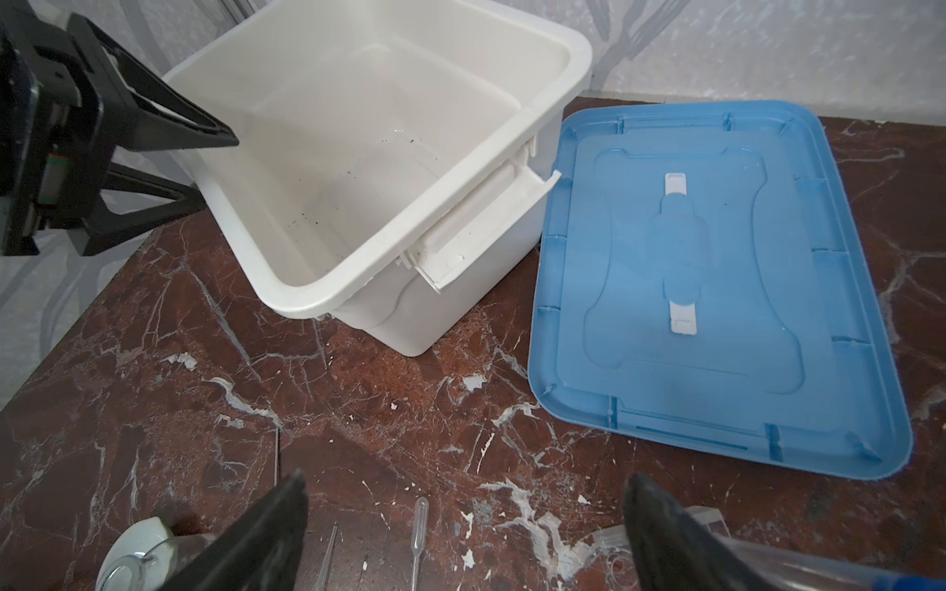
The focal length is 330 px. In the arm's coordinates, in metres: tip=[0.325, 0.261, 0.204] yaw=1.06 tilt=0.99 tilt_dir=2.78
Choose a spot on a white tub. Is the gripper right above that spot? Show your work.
White tub: pixel (389, 107)
Going straight down, the gripper lands at: (513, 490)
Gap right in the picture ≈ -0.116 m
Gap up in the picture ≈ 0.400 m
Picture right, in the arm's axes = (cos(yaw), sin(yaw)) = (cos(1.06), sin(1.06)) = (0.489, 0.872)
Picture up, in the arm's axes = (-sin(yaw), cos(yaw)) = (-0.872, 0.489)
Move = gap right × picture right + gap up × picture up = -0.116 × (0.489, 0.872) + 0.400 × (-0.872, 0.489) = (-0.406, 0.094) m
Target = tip + move = (0.325, 0.261) + (-0.406, 0.094) = (-0.081, 0.355) m
Length of the move = √((-0.406)² + 0.094²) = 0.417 m
Lined up (within 0.02 m)? 0.417 ≥ 0.02, so no
